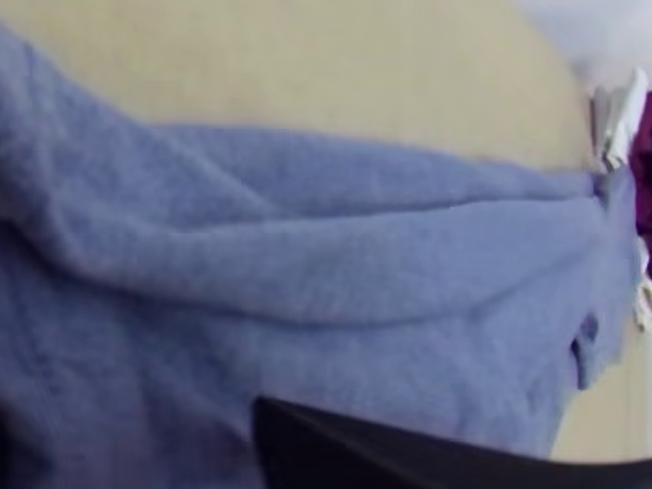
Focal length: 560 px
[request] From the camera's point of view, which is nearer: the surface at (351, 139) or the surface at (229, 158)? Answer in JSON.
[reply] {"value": "surface at (229, 158)"}
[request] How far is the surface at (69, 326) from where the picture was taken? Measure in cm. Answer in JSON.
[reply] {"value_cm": 9.6}
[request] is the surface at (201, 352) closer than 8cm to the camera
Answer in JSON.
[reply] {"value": false}
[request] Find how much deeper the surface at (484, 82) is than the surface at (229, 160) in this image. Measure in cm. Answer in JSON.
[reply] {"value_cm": 19.8}
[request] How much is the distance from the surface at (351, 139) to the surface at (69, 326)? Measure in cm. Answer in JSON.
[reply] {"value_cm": 12.0}
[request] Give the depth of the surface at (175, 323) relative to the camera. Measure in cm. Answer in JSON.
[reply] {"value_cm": 11.5}
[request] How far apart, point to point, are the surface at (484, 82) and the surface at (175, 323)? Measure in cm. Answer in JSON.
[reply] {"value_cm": 28.9}
